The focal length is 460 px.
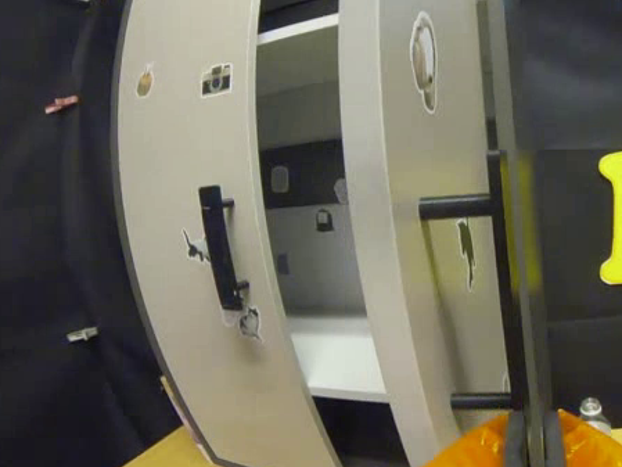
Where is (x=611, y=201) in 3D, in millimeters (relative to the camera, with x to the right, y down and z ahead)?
(503, -61, 621)

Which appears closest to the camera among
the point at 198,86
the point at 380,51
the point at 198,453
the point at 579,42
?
the point at 380,51

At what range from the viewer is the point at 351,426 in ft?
2.424

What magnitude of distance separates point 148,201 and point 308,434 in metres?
0.377

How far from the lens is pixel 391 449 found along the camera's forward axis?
0.638m

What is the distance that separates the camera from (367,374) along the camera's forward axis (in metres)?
0.515

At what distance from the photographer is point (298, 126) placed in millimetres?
774

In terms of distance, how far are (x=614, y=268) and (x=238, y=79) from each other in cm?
68.9

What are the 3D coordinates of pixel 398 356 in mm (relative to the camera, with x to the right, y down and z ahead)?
(28, 49, 149)

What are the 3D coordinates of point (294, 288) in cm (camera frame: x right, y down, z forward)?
(-3.5, 11.5, 84.0)

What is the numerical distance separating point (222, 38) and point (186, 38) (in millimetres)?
61

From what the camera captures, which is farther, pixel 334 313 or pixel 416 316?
pixel 334 313

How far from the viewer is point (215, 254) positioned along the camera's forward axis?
465mm

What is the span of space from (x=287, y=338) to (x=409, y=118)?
38.6 centimetres

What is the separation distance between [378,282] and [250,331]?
1.288ft

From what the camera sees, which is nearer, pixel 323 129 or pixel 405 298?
pixel 405 298

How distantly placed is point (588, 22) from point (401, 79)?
0.702m

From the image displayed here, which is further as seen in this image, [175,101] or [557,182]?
[557,182]

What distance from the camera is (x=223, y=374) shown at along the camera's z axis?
56.0cm

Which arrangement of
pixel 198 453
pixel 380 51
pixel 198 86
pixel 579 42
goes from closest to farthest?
pixel 380 51
pixel 198 86
pixel 579 42
pixel 198 453

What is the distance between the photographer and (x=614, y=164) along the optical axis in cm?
60.7

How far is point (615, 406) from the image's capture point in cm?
68.5

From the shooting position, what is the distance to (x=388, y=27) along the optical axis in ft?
0.445
